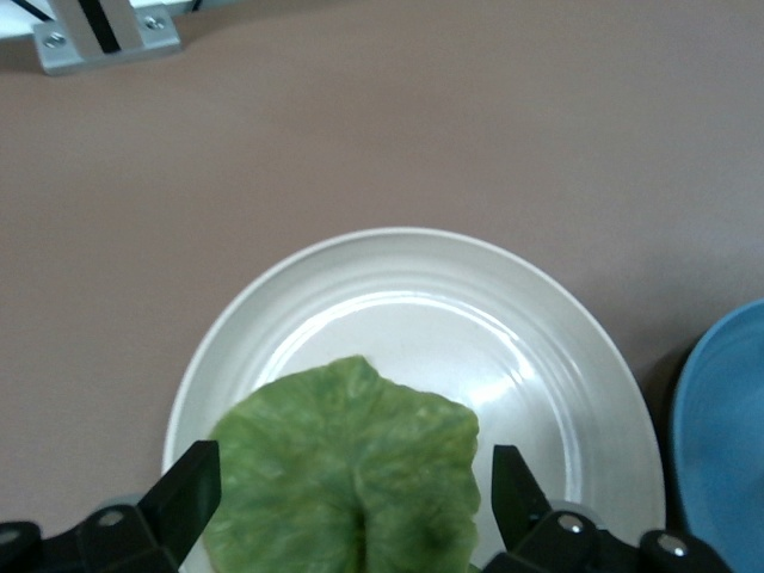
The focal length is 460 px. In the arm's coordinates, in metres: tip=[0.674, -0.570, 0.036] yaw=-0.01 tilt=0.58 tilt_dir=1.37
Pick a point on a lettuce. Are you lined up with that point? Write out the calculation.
Lettuce: at (345, 463)
Going straight down, the gripper lands at: (355, 468)
Error right in the image: about -0.004 m
Error up in the image: about 0.002 m
Image right, in the arm's axes = (cos(yaw), sin(yaw)) = (cos(-0.01), sin(-0.01)) = (1.000, -0.010)
Image up, in the arm's axes = (-sin(yaw), cos(yaw)) = (0.010, 1.000)
Move = error right * image right + error up * image up = -0.004 * (1.000, -0.010) + 0.002 * (0.010, 1.000) = (-0.004, 0.002) m
New position = tip + move = (0.674, -0.570) + (-0.004, 0.002) = (0.670, -0.568) m
Distance to move = sqrt((-0.004)^2 + 0.002^2) = 0.004 m
Lined up (within 0.02 m)? 0.004 < 0.02, so yes
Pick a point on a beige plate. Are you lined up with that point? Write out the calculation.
Beige plate: at (418, 288)
Going straight down, the gripper lands at: (355, 468)
Error right in the image: about 0.030 m
Error up in the image: about 0.086 m
Image right, in the arm's axes = (cos(yaw), sin(yaw)) = (cos(-0.01), sin(-0.01)) = (1.000, -0.010)
Image up, in the arm's axes = (-sin(yaw), cos(yaw)) = (0.010, 1.000)
Move = error right * image right + error up * image up = 0.030 * (1.000, -0.010) + 0.086 * (0.010, 1.000) = (0.031, 0.086) m
New position = tip + move = (0.674, -0.570) + (0.031, 0.086) = (0.705, -0.484) m
Distance to move = sqrt(0.031^2 + 0.086^2) = 0.091 m
Lined up (within 0.02 m)? 0.091 >= 0.02, so no
